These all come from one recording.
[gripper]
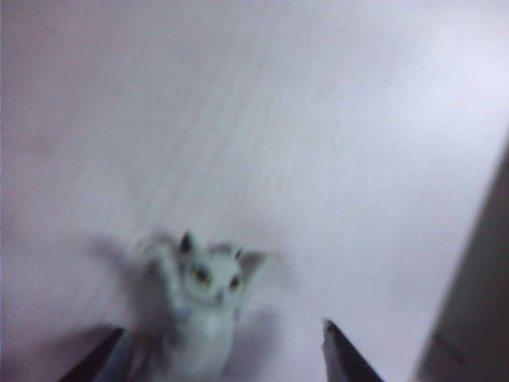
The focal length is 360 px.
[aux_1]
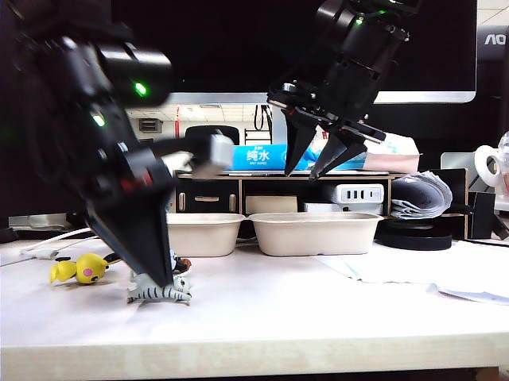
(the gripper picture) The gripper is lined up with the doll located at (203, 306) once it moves 0.7 centimeters left and 0.4 centimeters up.
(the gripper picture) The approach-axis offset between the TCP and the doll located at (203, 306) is 0.7 centimeters.
